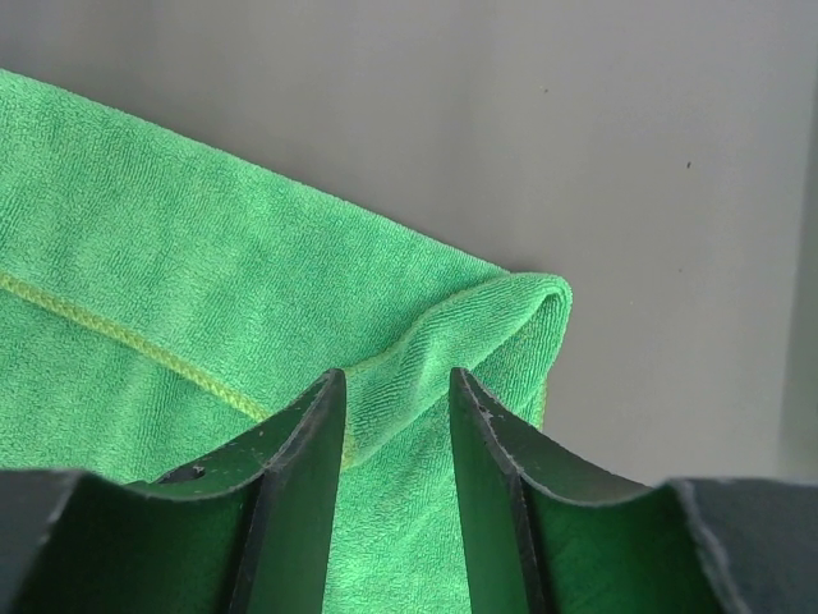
Operator: how far left or right do the fingers have to go to be in line with the green towel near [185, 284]
a) 7.7cm to the left
b) 7.7cm to the right
Robot: a) 7.7cm to the left
Operator: Determine the axial distance between the fingertips and the green towel.
a) 6.5cm
b) 9.6cm
c) 4.4cm
Robot: c) 4.4cm
